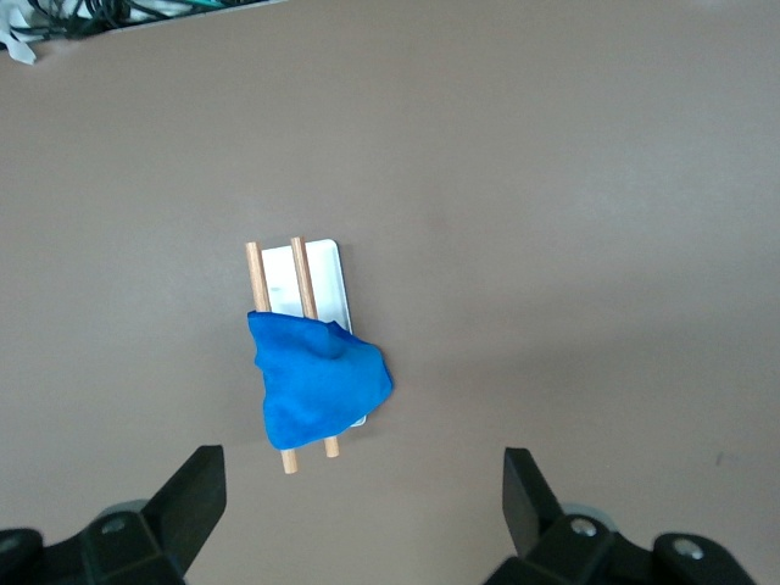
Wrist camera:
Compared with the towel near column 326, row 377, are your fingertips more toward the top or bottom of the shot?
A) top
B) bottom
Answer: B)
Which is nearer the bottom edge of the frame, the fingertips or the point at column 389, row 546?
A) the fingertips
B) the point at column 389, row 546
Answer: B)
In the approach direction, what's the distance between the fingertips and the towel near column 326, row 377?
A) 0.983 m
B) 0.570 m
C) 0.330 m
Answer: C)
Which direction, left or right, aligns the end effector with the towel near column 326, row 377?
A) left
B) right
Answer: A)
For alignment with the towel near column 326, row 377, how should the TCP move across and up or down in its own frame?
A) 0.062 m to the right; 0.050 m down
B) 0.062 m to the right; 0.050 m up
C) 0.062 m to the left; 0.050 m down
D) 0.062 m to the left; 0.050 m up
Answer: C)
